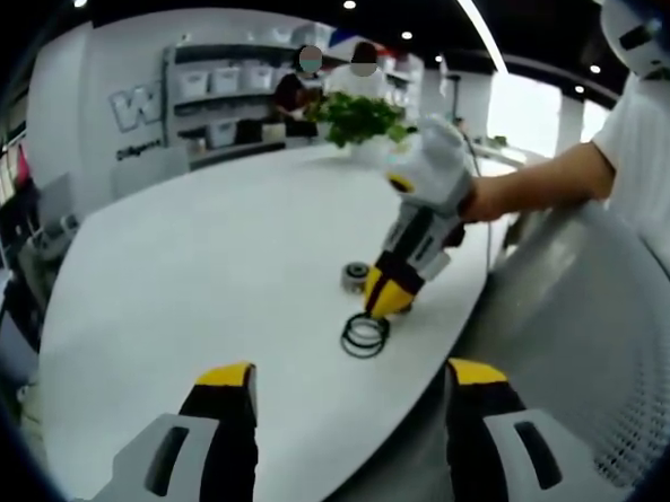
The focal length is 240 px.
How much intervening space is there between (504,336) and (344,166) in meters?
0.813

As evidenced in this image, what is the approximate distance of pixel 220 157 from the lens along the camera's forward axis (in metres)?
2.256

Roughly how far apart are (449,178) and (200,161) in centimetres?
260.0

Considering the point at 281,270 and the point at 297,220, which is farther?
the point at 297,220

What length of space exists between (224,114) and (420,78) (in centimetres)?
379.5

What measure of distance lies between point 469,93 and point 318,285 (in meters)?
5.586

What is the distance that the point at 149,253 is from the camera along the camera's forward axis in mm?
370

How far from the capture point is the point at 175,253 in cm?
37.0

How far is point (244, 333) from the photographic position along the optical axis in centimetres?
23.8

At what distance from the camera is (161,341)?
21.3cm

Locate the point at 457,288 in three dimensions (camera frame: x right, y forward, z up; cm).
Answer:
(16.9, 30.0, -5.2)

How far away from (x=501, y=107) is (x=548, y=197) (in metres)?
5.222

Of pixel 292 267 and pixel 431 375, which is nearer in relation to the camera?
pixel 431 375

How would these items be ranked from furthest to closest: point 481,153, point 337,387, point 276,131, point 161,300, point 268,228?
point 481,153
point 276,131
point 268,228
point 161,300
point 337,387

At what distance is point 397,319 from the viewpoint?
0.845 feet

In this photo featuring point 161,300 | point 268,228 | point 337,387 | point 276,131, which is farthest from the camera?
point 276,131

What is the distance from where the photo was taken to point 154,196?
2.245 ft

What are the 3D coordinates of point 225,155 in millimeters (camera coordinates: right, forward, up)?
(-1199, 2280, 1043)

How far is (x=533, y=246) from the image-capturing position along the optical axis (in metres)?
0.264

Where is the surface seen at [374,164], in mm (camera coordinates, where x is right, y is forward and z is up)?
(160, 933, 357)

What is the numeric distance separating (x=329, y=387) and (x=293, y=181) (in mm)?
636

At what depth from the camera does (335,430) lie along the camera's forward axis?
154mm

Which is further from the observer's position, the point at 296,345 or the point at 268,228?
the point at 268,228
